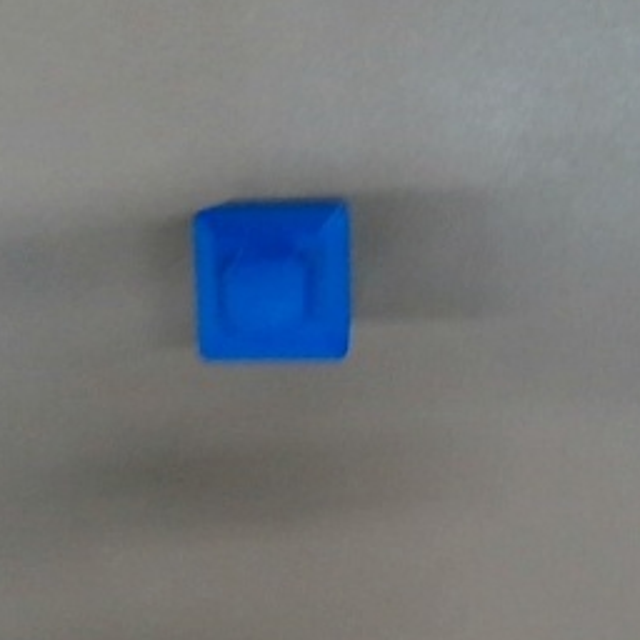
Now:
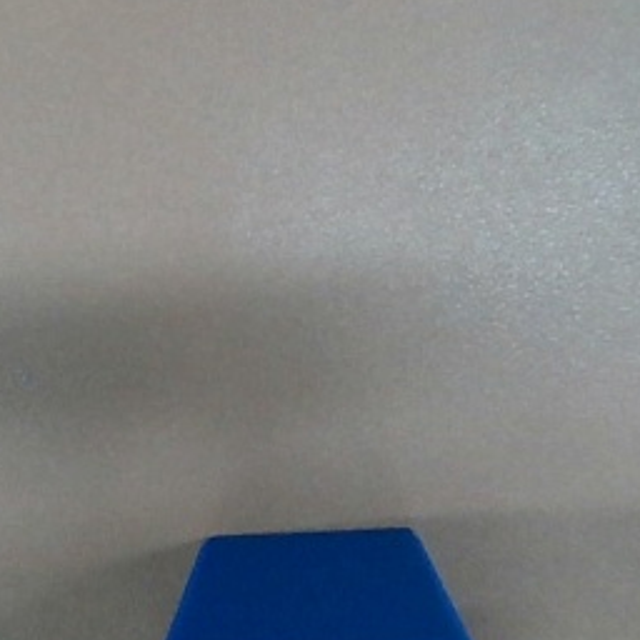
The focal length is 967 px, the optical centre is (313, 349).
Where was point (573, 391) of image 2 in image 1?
[444, 118]
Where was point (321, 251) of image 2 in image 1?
[297, 30]
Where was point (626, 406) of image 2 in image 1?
[475, 128]
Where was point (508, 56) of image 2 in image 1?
out of view
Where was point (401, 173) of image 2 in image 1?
out of view
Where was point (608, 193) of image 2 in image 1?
out of view
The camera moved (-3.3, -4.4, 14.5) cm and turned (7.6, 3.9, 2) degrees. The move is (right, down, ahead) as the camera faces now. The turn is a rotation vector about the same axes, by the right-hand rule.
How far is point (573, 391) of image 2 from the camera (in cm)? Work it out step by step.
Same point in image 1: (444, 118)
Lens distortion: small
Corrected for the turn = (444, 118) rotated by (-7.6, -3.9, -2) degrees = (370, 248)
Shift in x = 370 − 573 = -203 px
Pixels from centre = 370 − 313 = 57 px
Depth = (focal length × move right − pixels from centre × move ahead) / shift = (967 × (-3.3) − 57 × 14.5) / (-203) = (-3191.1 − 826.5) / (-203) = -4017.6 / (-203) = 19.8 cm
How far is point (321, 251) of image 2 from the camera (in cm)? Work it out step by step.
Same point in image 1: (297, 30)
Lens distortion: small
Corrected for the turn = (297, 30) rotated by (-7.6, -3.9, -2) degrees = (224, 168)
Shift in x = 224 − 321 = -97 px
Pixels from centre = 224 − 313 = -89 px
Depth = (focal length × move right − pixels from centre × move ahead) / shift = (967 × (-3.3) − (-89) × 14.5) / (-97) = (-3191.1 − (-1290.5)) / (-97) = -1900.6 / (-97) = 19.6 cm
